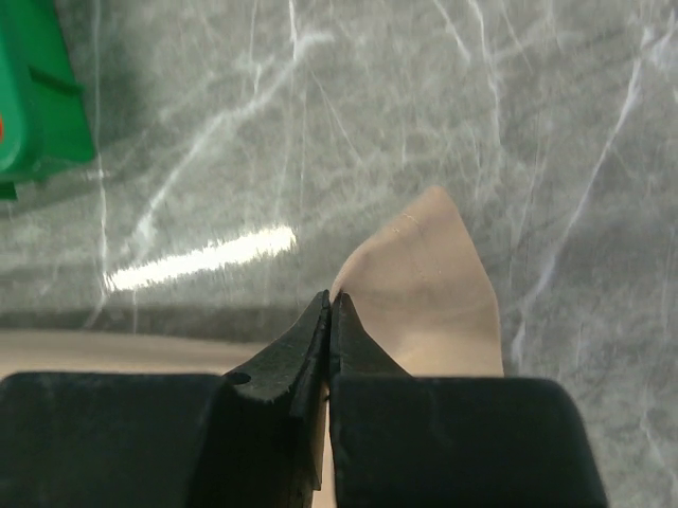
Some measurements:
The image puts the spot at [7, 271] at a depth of 25 cm.
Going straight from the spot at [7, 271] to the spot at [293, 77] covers 21 cm.
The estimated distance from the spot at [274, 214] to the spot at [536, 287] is 14 cm.
